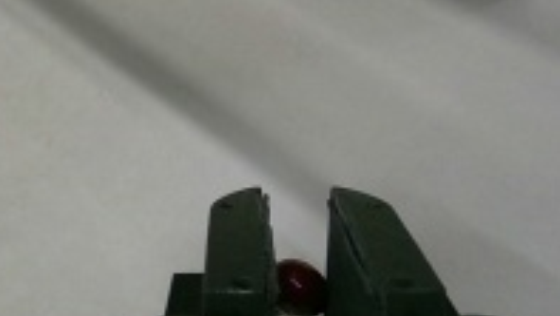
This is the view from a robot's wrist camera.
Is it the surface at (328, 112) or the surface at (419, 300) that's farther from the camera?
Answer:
The surface at (328, 112), by depth.
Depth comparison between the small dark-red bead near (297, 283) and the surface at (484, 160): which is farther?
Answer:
Probably the surface at (484, 160).
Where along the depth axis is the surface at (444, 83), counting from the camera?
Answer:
14.8 centimeters.
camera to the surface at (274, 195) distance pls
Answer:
13.5 centimeters.
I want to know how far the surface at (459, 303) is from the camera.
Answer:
It's 11.9 centimeters away.
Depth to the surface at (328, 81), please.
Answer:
That's 15.2 centimeters.
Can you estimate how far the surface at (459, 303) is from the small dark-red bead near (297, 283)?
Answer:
I'd say 4.5 centimeters.
